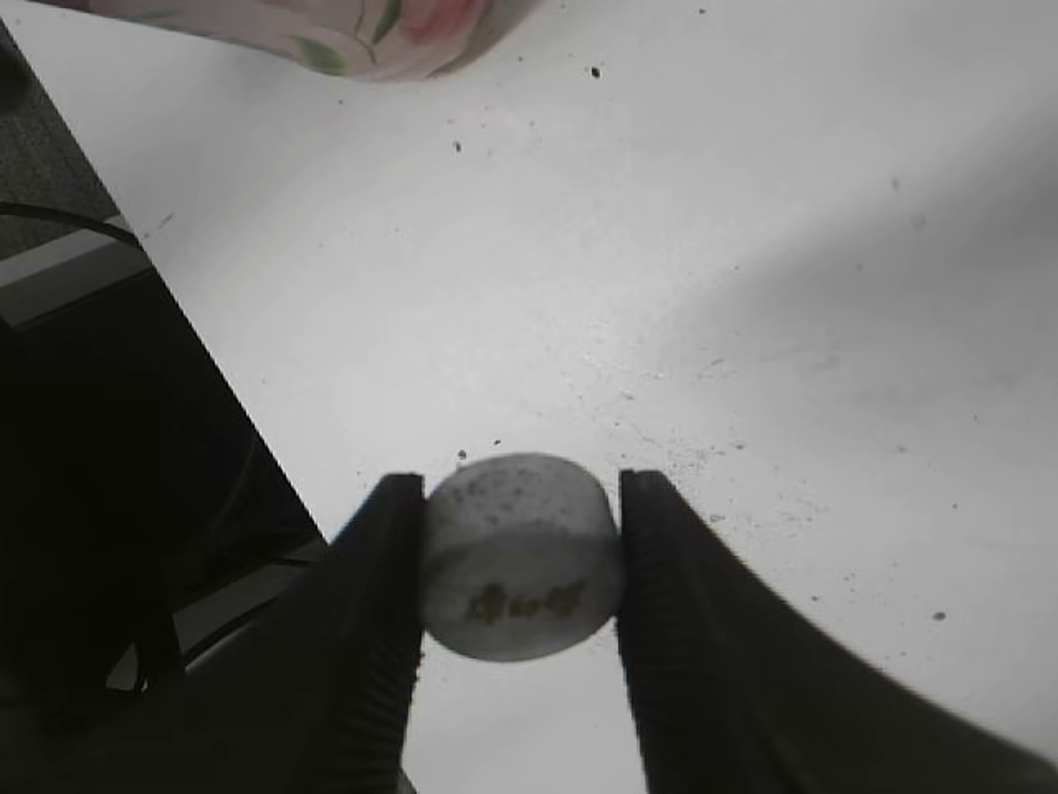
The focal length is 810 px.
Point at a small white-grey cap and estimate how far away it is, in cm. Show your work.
Pixel: (516, 558)
Opposite edges: (521, 454), (521, 660)
Size in pixels = 660 − 454 = 206 px
True size ≈ 2.9 cm
Distance = focal length × true size / size in pixels = 810 × 2.9 / 206 = 11.4 cm
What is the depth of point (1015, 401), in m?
0.195
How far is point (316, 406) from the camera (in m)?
0.272
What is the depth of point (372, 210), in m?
0.249
